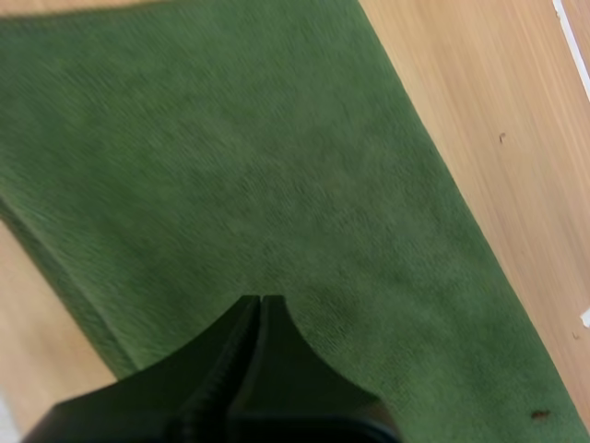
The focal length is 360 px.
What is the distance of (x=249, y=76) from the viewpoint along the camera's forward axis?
0.201 m

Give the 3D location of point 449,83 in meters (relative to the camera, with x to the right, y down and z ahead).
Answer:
(0.106, -0.098, 0.255)

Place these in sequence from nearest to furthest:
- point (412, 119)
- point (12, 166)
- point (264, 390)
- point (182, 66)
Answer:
point (264, 390)
point (12, 166)
point (182, 66)
point (412, 119)

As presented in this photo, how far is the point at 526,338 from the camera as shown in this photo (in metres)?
0.246

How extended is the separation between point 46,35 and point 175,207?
0.321 feet

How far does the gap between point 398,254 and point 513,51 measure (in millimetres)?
203

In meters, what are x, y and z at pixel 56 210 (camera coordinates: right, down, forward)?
(-0.110, -0.004, 0.159)

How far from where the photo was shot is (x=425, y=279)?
224 millimetres

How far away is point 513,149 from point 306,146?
17.0cm

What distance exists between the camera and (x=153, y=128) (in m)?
0.178

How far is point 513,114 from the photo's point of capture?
275 mm

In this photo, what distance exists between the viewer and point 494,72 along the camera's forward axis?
0.274 m

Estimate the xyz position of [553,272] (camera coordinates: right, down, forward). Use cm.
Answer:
(18.9, 4.0, 26.6)

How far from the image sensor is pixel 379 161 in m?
0.224

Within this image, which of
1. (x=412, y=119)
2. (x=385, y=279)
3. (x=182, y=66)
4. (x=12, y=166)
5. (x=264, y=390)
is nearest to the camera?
(x=264, y=390)

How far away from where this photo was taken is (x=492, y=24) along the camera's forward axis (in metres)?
0.281

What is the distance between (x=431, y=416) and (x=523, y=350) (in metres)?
0.085

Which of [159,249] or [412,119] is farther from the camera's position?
[412,119]

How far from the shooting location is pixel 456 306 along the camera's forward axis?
0.229m

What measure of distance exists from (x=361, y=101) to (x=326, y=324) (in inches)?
5.42

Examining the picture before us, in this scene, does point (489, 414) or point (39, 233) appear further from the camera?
point (489, 414)

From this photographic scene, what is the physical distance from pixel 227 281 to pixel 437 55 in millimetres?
214

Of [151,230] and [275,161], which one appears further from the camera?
[275,161]
